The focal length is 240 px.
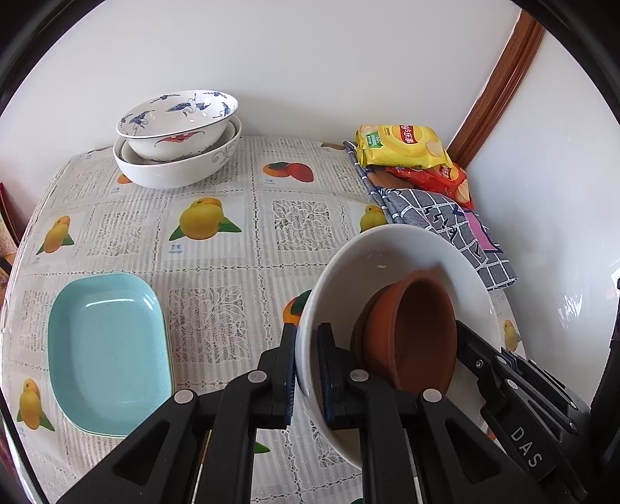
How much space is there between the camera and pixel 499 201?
458mm

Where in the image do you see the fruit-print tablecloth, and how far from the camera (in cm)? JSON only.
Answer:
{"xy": [217, 264], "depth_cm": 25.2}

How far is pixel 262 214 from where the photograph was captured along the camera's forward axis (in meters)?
0.301

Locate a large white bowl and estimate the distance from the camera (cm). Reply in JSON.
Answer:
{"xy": [391, 256], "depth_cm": 12.4}

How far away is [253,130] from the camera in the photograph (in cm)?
40.6

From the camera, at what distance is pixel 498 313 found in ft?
1.100

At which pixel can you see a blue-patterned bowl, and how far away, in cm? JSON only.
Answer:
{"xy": [178, 116], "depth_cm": 30.0}

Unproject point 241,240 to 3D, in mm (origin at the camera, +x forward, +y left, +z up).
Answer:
(276, 77, 35)

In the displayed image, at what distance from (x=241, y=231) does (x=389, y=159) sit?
29.5 cm

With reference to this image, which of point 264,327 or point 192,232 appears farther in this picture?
point 192,232

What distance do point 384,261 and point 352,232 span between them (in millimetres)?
214

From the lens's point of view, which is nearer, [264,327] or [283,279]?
[264,327]

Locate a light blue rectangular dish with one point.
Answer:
(104,349)

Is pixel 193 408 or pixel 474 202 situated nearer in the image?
pixel 193 408

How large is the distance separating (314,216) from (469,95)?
1.863 feet

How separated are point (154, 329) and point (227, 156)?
0.231 meters

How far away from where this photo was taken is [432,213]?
0.347 metres

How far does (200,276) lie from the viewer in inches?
9.41

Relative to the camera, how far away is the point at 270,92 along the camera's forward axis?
13.69 inches

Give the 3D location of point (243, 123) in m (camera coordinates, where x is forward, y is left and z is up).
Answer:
(0.389, 0.121, 0.285)

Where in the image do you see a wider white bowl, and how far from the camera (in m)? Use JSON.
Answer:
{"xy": [174, 167], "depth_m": 0.230}

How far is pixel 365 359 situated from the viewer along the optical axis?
92mm
